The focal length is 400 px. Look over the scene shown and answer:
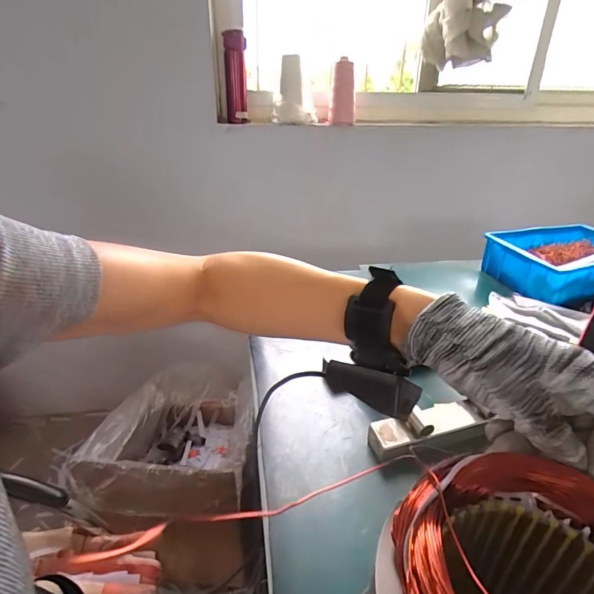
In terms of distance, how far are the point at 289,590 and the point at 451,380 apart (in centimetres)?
23.0

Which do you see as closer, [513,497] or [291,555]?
[513,497]

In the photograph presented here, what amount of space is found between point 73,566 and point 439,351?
58.0 centimetres

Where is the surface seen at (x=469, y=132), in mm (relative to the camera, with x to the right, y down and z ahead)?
(527, -501, 1215)

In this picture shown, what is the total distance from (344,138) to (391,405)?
3.209 ft

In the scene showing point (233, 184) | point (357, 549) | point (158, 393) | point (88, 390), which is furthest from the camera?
point (233, 184)

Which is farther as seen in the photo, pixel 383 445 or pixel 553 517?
pixel 383 445

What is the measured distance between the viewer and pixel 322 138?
1.142 metres

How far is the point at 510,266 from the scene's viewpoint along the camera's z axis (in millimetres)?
782

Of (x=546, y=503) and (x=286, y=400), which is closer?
(x=546, y=503)

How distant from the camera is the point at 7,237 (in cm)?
23.9

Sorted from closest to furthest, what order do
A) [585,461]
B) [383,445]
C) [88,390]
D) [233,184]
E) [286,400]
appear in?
[585,461], [383,445], [286,400], [88,390], [233,184]

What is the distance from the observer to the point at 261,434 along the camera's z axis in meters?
0.480

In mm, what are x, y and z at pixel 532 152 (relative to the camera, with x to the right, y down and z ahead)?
(759, -465, 1281)

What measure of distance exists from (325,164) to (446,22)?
467 millimetres

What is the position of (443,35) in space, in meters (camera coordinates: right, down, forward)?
(0.358, -0.640, 0.971)

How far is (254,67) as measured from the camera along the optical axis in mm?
1054

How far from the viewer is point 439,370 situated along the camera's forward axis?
10.23 inches

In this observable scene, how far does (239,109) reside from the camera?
40.43 inches

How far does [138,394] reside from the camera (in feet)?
3.167

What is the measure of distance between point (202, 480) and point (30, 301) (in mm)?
621

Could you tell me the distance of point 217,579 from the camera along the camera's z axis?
3.171 ft

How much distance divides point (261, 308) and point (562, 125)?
1359 mm
